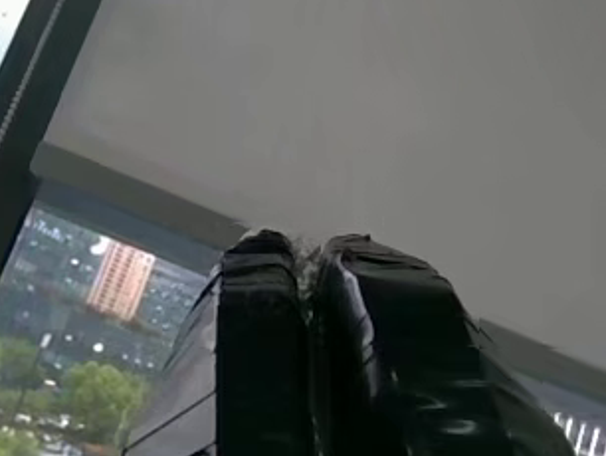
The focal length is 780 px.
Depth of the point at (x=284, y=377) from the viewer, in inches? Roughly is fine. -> 3 in, roughly.
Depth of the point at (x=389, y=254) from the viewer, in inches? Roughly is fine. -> 3 in, roughly.
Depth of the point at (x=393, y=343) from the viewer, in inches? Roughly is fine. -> 3 in, roughly.
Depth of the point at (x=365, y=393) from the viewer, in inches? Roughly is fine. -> 3 in, roughly.
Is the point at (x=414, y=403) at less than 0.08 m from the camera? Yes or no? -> yes
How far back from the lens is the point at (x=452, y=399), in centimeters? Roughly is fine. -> 6 cm.
